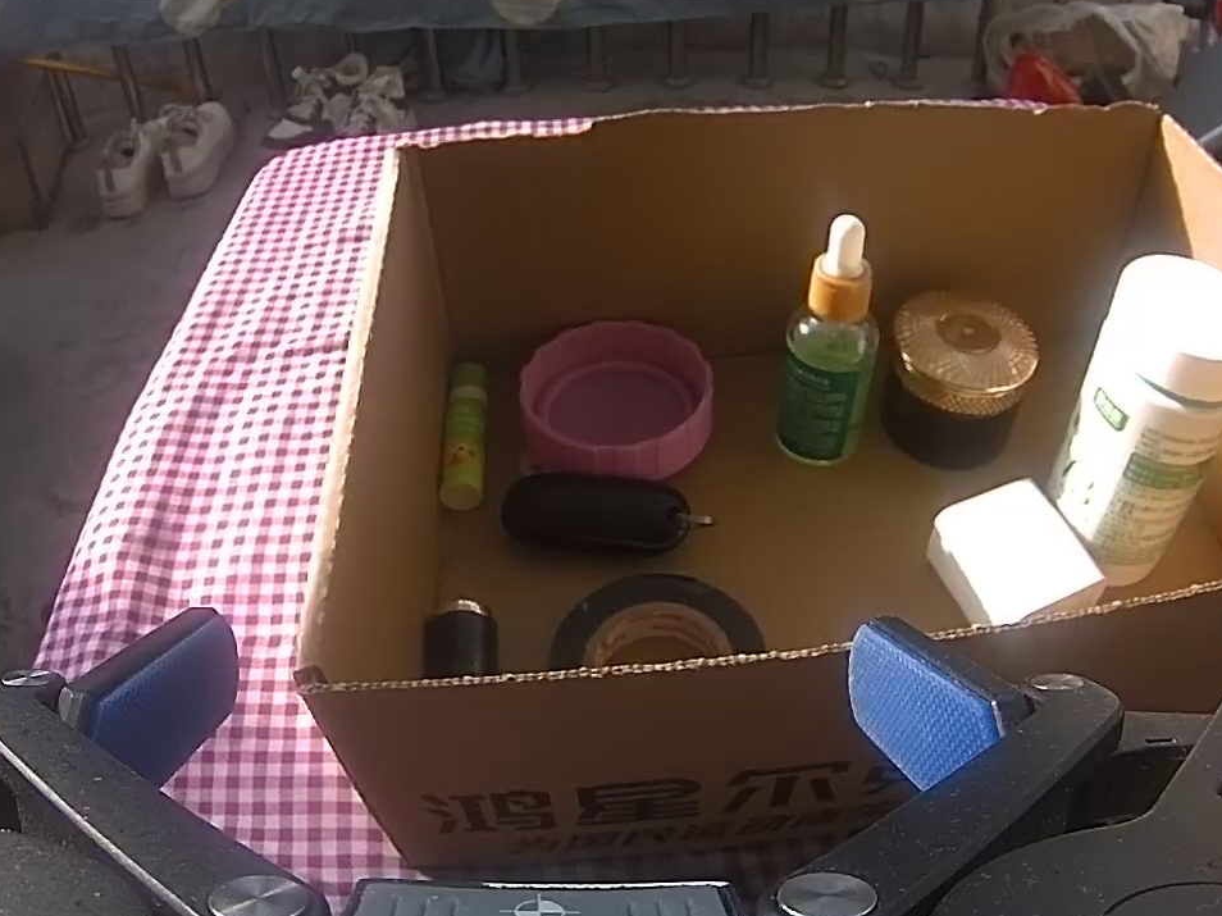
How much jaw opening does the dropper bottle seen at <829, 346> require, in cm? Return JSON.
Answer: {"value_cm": 3.0}
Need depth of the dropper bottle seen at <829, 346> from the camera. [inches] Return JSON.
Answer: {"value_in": 11.7}
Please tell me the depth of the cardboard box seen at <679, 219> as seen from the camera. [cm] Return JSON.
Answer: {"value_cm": 33.2}
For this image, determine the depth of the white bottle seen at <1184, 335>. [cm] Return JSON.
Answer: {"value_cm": 21.6}
